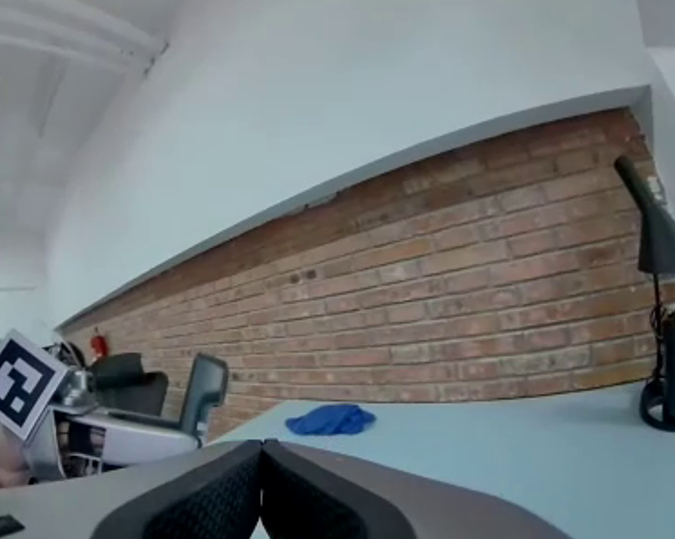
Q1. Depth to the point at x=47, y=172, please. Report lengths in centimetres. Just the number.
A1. 176.8

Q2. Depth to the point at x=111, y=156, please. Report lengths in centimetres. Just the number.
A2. 142.7

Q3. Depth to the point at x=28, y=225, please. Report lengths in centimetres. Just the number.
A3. 223.0

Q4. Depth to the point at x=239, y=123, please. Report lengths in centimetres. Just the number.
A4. 91.3

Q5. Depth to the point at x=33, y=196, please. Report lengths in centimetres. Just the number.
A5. 191.3

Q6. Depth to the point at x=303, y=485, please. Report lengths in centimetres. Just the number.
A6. 7.1

